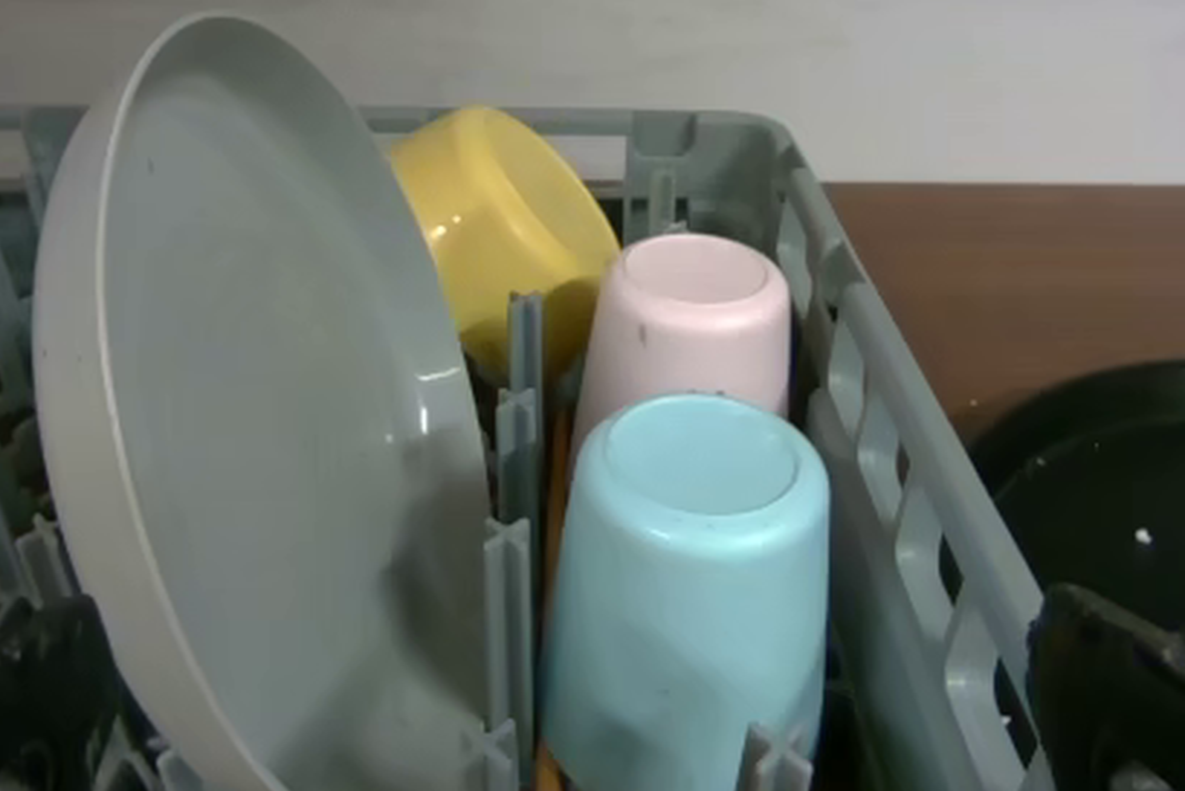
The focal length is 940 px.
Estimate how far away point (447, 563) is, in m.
0.288
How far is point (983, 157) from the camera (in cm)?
62.6
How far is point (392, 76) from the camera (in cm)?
59.3
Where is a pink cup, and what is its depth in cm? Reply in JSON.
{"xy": [688, 334], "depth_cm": 26.8}
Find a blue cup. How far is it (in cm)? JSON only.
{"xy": [688, 598], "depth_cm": 19.6}
